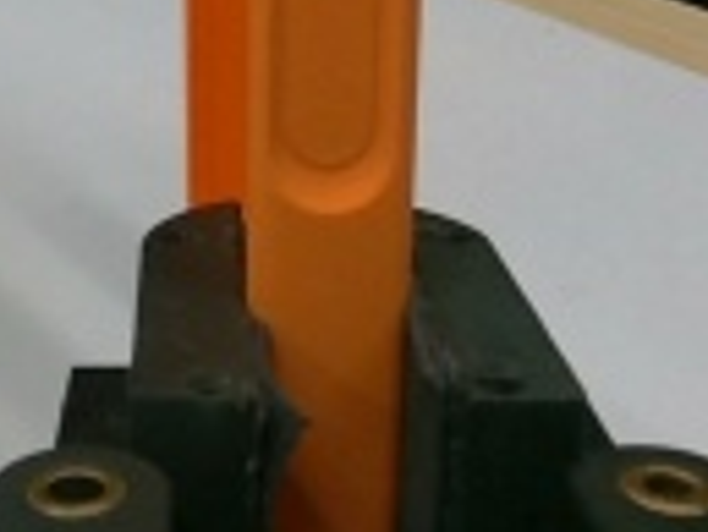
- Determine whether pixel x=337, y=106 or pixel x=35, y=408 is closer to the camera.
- Pixel x=337, y=106.
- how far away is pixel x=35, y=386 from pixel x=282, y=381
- 22.2 cm.
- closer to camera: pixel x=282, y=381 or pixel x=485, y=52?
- Pixel x=282, y=381.
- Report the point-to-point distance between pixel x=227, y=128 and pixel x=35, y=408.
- 18.3 cm.
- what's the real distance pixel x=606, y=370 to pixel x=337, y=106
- 23.9 cm.
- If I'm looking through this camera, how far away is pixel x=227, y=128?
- 12.7 cm.
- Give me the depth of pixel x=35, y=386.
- 29.6 cm.
